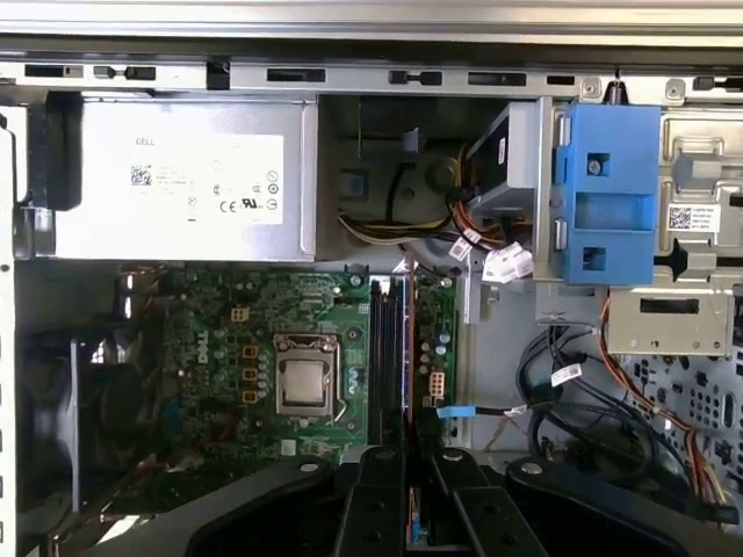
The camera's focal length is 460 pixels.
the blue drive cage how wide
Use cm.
4.5
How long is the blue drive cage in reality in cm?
8.2
